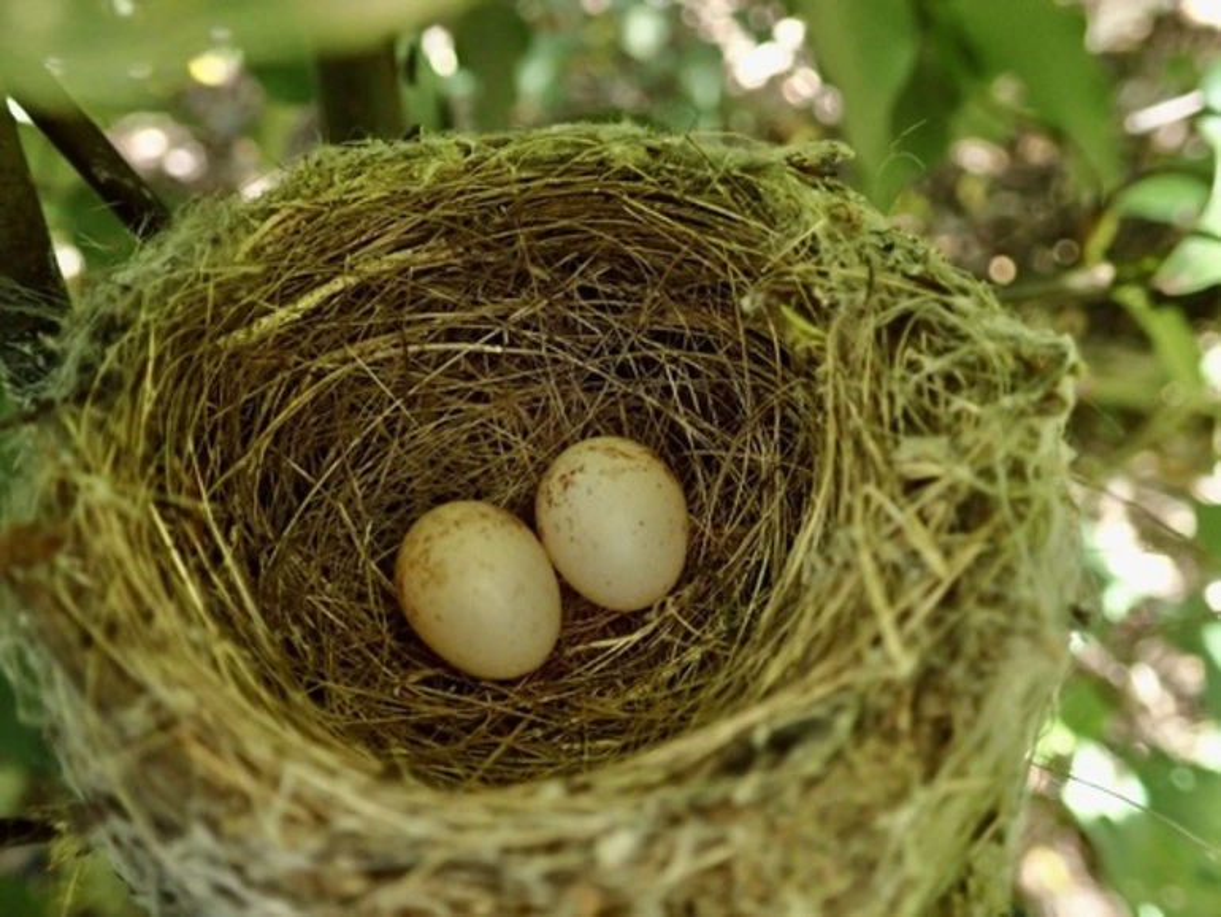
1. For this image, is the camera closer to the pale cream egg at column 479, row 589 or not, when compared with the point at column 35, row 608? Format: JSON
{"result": false}
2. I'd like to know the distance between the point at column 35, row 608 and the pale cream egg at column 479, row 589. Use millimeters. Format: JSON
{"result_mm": 54}
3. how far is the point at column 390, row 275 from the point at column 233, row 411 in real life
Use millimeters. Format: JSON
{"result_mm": 21}
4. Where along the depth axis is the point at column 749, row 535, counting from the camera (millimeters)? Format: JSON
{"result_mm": 211}
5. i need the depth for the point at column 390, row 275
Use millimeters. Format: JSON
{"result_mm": 207}
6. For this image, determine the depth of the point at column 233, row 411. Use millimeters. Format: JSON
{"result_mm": 199}
